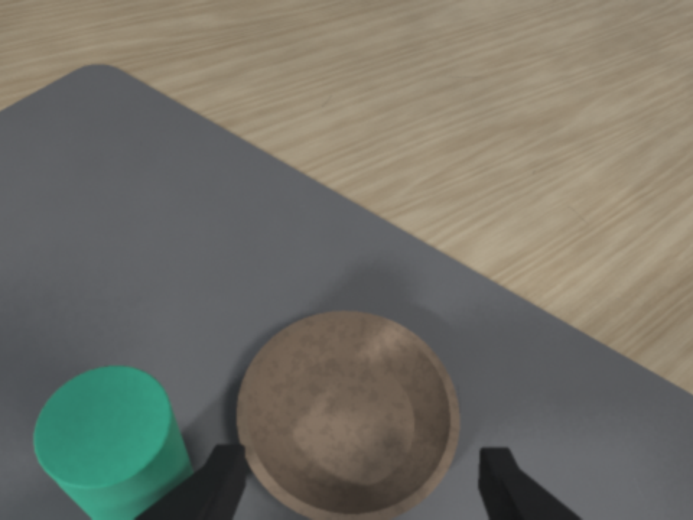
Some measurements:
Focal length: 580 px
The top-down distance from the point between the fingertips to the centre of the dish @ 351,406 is 2.6 centimetres.
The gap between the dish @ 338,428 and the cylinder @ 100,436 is 1.4 centimetres.
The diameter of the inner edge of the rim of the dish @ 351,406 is 6.1 centimetres.
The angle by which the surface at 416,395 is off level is 42 deg.
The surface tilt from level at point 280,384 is 41 deg.
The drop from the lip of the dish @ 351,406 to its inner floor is 1.0 centimetres.
